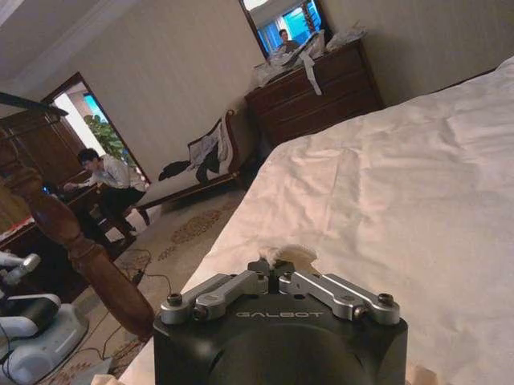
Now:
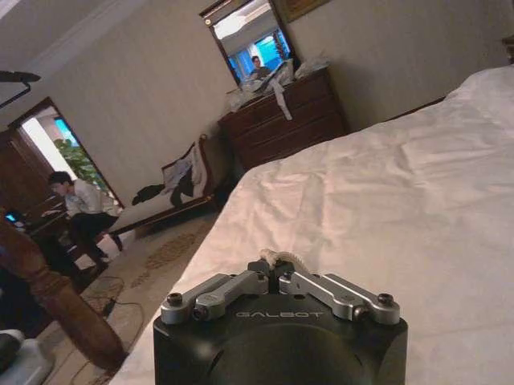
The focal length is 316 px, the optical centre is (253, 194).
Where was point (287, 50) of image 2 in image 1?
[318, 22]
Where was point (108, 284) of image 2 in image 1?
[137, 256]
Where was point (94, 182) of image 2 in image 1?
[122, 158]
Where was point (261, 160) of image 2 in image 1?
[289, 137]
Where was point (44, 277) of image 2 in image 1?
[80, 245]
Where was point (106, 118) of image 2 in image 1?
[133, 93]
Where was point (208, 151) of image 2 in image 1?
[234, 128]
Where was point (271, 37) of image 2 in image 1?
[300, 8]
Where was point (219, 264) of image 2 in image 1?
[251, 238]
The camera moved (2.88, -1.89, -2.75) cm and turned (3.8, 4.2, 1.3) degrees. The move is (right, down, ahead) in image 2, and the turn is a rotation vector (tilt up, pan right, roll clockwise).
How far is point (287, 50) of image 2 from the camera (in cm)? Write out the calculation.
Same point in image 1: (318, 22)
Lens distortion: small
With the camera's turn undone = (318, 22) rotated by (-3.8, -4.2, -1.3) degrees = (289, 49)
Shift in x = 289 − 287 = 2 px, too small to triangulate
Depth ≈ 323.2 cm
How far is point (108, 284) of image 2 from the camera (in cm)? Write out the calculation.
Same point in image 1: (137, 256)
Lens distortion: small
With the camera's turn undone = (137, 256) rotated by (-3.8, -4.2, -1.3) degrees = (110, 283)
Shift in x = 110 − 108 = 2 px, too small to triangulate
Depth ≈ 313.8 cm
